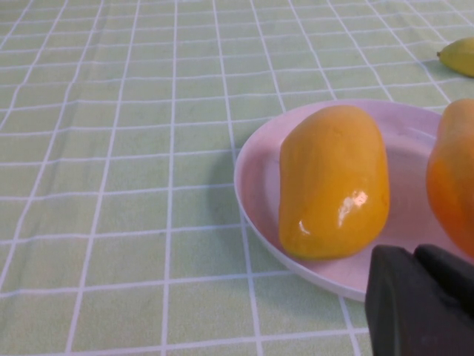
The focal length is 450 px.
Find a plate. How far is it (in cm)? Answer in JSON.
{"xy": [407, 126], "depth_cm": 35.0}
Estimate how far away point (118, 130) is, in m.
0.37
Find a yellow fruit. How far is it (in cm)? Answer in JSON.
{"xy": [456, 55], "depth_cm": 41.7}
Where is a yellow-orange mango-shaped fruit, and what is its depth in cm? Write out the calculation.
Location: (335, 187)
Endpoints: (281, 182), (388, 182)
Span in the image = 388 - 281 = 107 px
Actual span ≈ 5.9 cm
Distance from the camera = focal length × actual span / span in the image = 450 × 5.9 / 107 = 24.8 cm
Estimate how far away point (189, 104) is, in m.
0.40
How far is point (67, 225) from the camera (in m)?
0.29
